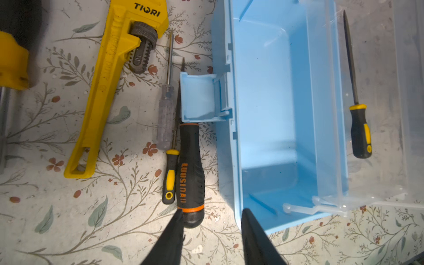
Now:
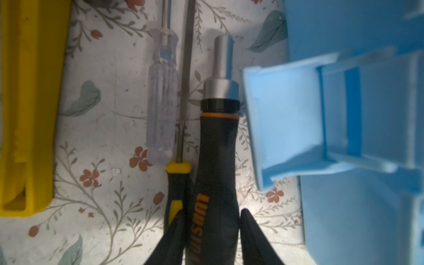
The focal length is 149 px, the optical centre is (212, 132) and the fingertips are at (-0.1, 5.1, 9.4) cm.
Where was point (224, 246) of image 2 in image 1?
[196, 186]
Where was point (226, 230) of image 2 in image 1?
[197, 178]
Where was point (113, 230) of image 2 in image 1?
[128, 193]
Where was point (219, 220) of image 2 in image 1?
[193, 173]
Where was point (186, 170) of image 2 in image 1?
[176, 153]
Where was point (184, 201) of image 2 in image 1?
[175, 170]
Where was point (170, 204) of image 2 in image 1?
[167, 172]
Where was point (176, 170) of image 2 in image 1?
[172, 153]
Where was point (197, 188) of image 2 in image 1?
[181, 161]
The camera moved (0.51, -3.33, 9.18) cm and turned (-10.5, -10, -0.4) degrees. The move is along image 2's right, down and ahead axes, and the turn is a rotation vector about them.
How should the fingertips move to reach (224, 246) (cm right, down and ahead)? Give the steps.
Same point in image 1: (196, 186)
Lens distortion: small
With the camera's turn undone = (196, 186) rotated by (10.5, 10, 0.4) degrees = (222, 157)
Disparity in y = 157 - 246 = -89 px
Pixels from centre = 157 - 132 = 25 px
Depth = (focal length × move down - pixels from centre × move ahead) / disparity = (149 × (-3.33) - 25 × 9.18) / (-89) = (-496.17 - 229.5) / (-89) = -725.67 / (-89) = 8.2 cm
Right of the camera ≈ 0.7 cm
Down from the camera ≈ 5.8 cm
From the fingertips = (right, down, depth) - fingertips = (0.7, 5.8, 8.2) - (-0.1, 5.1, 9.4) = (0.8, 0.7, -1.2) cm
Between the fingers? yes
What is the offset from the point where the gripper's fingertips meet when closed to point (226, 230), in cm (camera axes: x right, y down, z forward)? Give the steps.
Same point in image 1: (197, 178)
Lens distortion: small
With the camera's turn undone = (197, 178) rotated by (10.5, 10, 0.4) degrees = (223, 149)
Disparity in y = 149 - 230 = -81 px
Pixels from centre = 149 - 132 = 17 px
Depth = (focal length × move down - pixels from centre × move ahead) / disparity = (149 × (-3.33) - 17 × 9.18) / (-81) = (-496.17 - 156.06) / (-81) = -652.23 / (-81) = 8.1 cm
Right of the camera ≈ 0.7 cm
Down from the camera ≈ 4.9 cm
From the fingertips = (right, down, depth) - fingertips = (0.7, 4.9, 8.1) - (-0.1, 5.1, 9.4) = (0.8, -0.2, -1.3) cm
Between the fingers? yes
